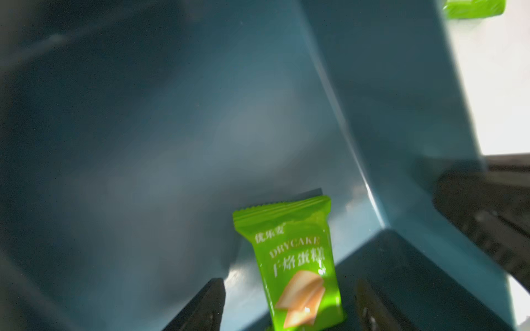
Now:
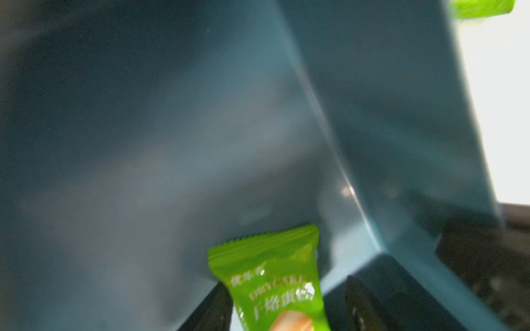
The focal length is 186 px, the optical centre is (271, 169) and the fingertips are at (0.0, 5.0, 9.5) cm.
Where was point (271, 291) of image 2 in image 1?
[289, 251]
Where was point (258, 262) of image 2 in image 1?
[278, 223]
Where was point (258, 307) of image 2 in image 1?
[277, 265]
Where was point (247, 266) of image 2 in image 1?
[268, 226]
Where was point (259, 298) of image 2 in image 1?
[278, 256]
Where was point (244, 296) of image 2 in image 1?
[265, 253]
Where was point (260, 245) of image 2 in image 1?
[279, 210]
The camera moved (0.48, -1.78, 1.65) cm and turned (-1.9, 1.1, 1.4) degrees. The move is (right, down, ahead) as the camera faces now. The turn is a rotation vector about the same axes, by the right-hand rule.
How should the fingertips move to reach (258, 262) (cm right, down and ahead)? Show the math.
Same point in image 1: (278, 223)
Lens distortion: small
With the camera's turn undone = (278, 223) rotated by (1.9, -1.1, -1.4) degrees = (276, 216)
Disparity in y = 216 - 262 = -46 px
Pixels from centre = 216 - 169 = 47 px
Depth = (focal length · move down - pixels from centre · move ahead) / disparity = (186 · (-1.78) - 47 · 1.65) / (-46) = (-331.08 - 77.55) / (-46) = -408.63 / (-46) = 8.9 cm
Right of the camera ≈ -0.6 cm
Down from the camera ≈ 4.2 cm
Offset = (right, down, depth) - fingertips = (-0.6, 4.2, 8.9) - (0.0, 5.0, 9.5) = (-0.6, -0.8, -0.6) cm
Would the fingertips close on that exact spot? maybe
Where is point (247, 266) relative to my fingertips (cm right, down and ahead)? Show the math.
Same point in image 1: (268, 226)
Lens distortion: small
With the camera's turn undone = (268, 226) rotated by (1.9, -1.1, -1.4) degrees = (266, 219)
Disparity in y = 219 - 266 = -47 px
Pixels from centre = 219 - 169 = 50 px
Depth = (focal length · move down - pixels from centre · move ahead) / disparity = (186 · (-1.78) - 50 · 1.65) / (-47) = (-331.08 - 82.5) / (-47) = -413.58 / (-47) = 8.8 cm
Right of the camera ≈ -1.2 cm
Down from the camera ≈ 4.3 cm
Offset = (right, down, depth) - fingertips = (-1.2, 4.3, 8.8) - (0.0, 5.0, 9.5) = (-1.2, -0.7, -0.7) cm
Would the fingertips close on that exact spot? yes
